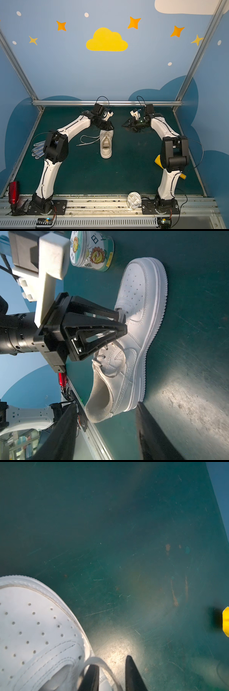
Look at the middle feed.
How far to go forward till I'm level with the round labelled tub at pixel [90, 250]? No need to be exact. 27 centimeters
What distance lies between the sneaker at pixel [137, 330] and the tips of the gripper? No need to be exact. 13 centimeters
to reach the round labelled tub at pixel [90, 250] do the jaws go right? no
